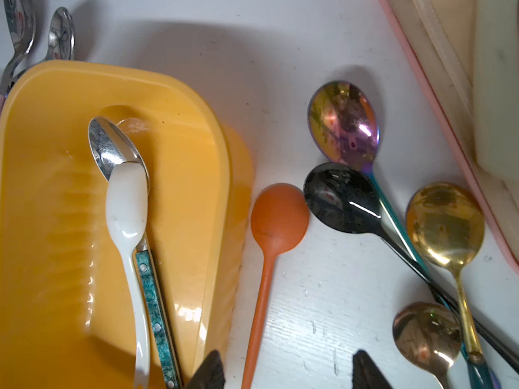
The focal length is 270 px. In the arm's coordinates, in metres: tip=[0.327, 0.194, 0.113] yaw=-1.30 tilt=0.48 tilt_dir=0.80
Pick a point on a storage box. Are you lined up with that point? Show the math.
Storage box: pixel (19, 237)
Spot straight below the gripper: (320, 278)
Offset right in the image: about -0.206 m
Offset up in the image: about 0.025 m
Image right, in the arm's axes = (cos(yaw), sin(yaw)) = (cos(-1.30), sin(-1.30)) = (0.267, -0.964)
Image up, in the arm's axes = (-sin(yaw), cos(yaw)) = (0.964, 0.267)
Move = offset right * image right + offset up * image up = -0.206 * (0.267, -0.964) + 0.025 * (0.964, 0.267) = (-0.031, 0.205) m
New position = tip + move = (0.327, 0.194) + (-0.031, 0.205) = (0.296, 0.399) m
Length of the move = sqrt((-0.031)^2 + 0.205^2) = 0.207 m
Lined up (within 0.02 m)? 0.207 >= 0.02, so no
